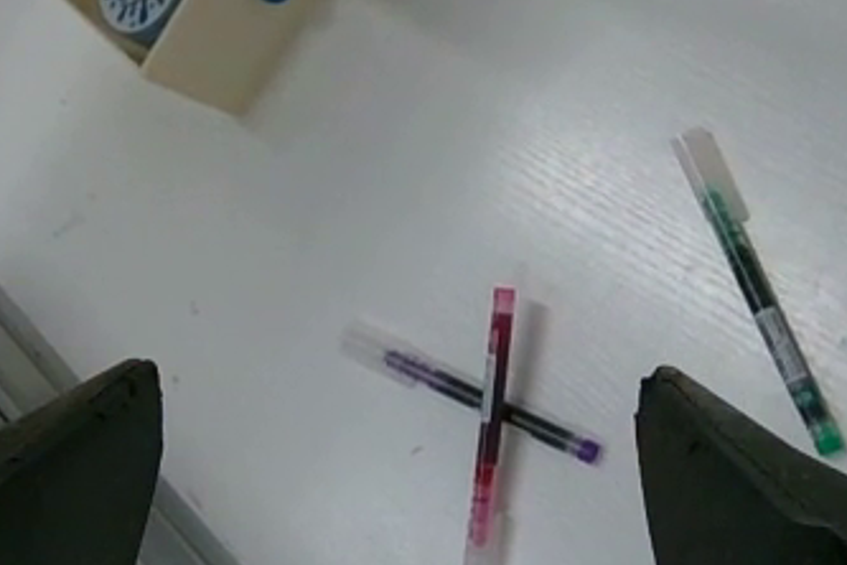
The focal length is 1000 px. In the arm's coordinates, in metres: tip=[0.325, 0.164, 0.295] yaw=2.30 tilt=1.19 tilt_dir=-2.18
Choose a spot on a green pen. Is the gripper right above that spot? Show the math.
Green pen: at (721, 199)
Spot straight below the gripper: (788, 465)
Offset right in the picture ≈ -0.017 m
Offset up in the picture ≈ 0.107 m
Picture right, in the arm's axes = (cos(yaw), sin(yaw)) = (cos(2.30), sin(2.30)) = (-0.666, 0.746)
Picture up, in the arm's axes = (-sin(yaw), cos(yaw)) = (-0.746, -0.666)
Move = offset right × picture right + offset up × picture up = -0.017 × (-0.666, 0.746) + 0.107 × (-0.746, -0.666) = (-0.069, -0.084) m
Goal = tip + move = (0.325, 0.164) + (-0.069, -0.084) = (0.256, 0.080) m
Length of the move = √((-0.069)² + (-0.084)²) = 0.109 m
Lined up (within 0.02 m)? 0.109 ≥ 0.02, so no
